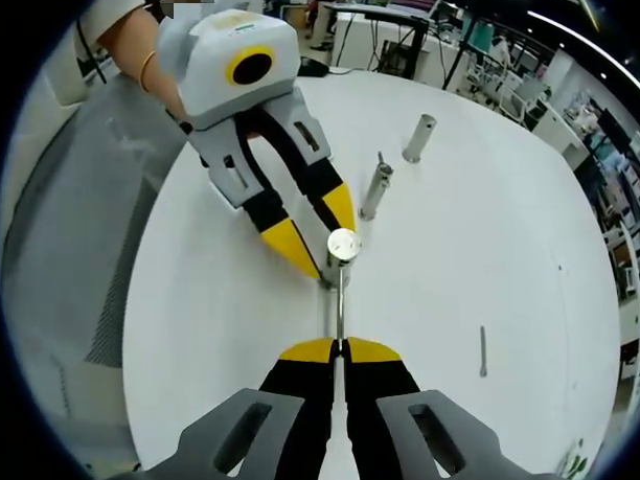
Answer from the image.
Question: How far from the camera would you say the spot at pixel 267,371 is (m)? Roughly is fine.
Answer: 0.14 m

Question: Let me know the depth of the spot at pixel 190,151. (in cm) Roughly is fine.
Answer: 24 cm

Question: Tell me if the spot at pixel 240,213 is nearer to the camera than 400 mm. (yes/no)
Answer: yes

